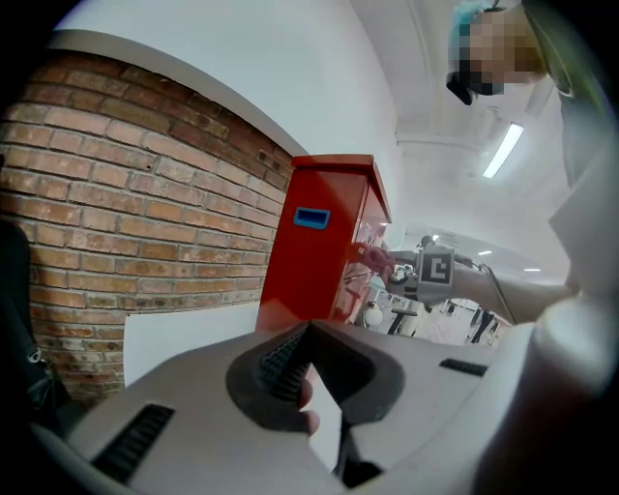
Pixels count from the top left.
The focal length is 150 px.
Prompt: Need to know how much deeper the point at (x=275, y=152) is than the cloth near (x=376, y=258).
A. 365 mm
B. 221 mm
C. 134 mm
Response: B.

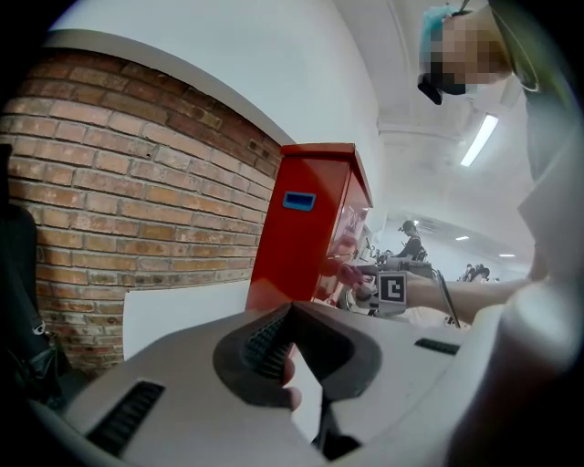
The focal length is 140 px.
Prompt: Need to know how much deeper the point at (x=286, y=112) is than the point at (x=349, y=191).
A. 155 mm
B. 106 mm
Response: A.

